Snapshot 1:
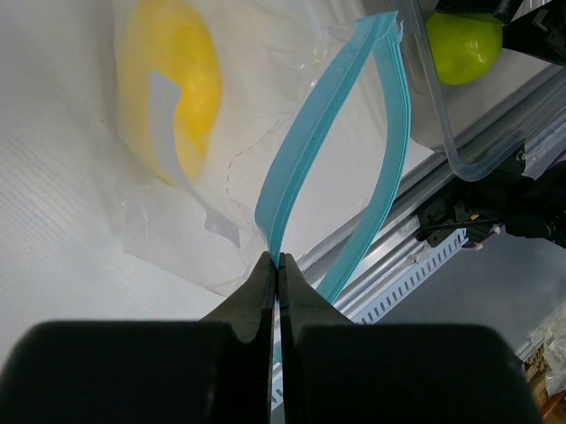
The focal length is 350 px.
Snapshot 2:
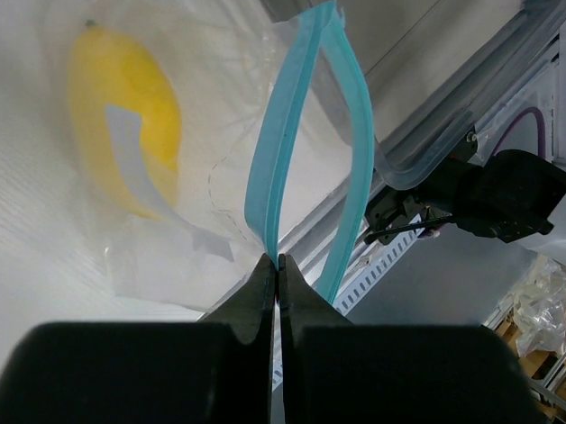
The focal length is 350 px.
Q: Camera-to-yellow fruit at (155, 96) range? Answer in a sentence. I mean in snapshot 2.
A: From where the picture was taken, the yellow fruit at (155, 96) is about 254 millimeters away.
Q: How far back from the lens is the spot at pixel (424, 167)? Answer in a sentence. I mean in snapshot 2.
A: Relative to the camera, the spot at pixel (424, 167) sits at a depth of 311 millimeters.
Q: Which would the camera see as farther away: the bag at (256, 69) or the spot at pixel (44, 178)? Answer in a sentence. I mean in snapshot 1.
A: Of the bag at (256, 69) and the spot at pixel (44, 178), the one with the larger depth is the bag at (256, 69).
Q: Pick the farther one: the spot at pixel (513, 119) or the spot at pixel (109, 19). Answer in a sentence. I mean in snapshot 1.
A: Given the spot at pixel (513, 119) and the spot at pixel (109, 19), the farther one from the lens is the spot at pixel (513, 119).
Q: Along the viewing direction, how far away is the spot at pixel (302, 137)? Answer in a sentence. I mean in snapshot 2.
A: From the lens, the spot at pixel (302, 137) is about 338 millimeters away.
